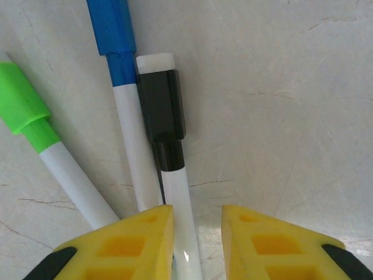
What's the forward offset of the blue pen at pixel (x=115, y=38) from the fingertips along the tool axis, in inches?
approx. 0.8 inches

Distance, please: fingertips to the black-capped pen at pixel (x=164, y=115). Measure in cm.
approx. 3.8 centimeters

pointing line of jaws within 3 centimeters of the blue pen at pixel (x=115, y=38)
no

